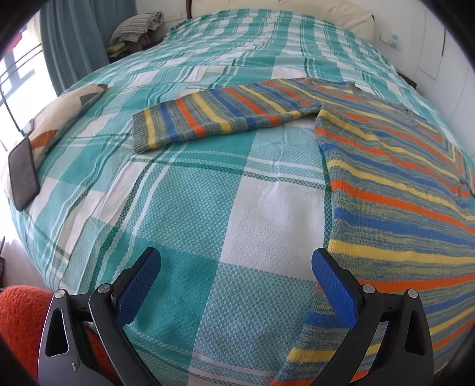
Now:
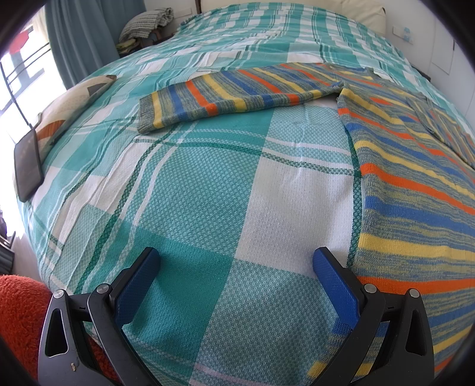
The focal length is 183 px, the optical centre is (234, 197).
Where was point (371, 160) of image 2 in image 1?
[340, 178]
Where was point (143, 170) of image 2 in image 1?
[141, 188]
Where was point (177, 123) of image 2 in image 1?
[170, 144]
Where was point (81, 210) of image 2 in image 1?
[85, 223]
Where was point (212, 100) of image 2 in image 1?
[200, 121]
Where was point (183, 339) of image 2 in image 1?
[180, 332]
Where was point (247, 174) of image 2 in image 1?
[230, 191]
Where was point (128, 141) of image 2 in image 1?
[126, 159]
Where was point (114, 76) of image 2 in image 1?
[105, 85]
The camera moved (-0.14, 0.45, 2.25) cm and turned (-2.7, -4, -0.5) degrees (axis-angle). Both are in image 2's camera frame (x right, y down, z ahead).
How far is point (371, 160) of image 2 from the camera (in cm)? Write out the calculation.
Match in image 1: (340, 178)
Lens distortion: too large to triangulate
Depth ≈ 11.1 cm
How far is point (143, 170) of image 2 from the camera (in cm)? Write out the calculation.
Match in image 1: (141, 188)
Lens distortion: too large to triangulate
Depth ≈ 14.0 cm
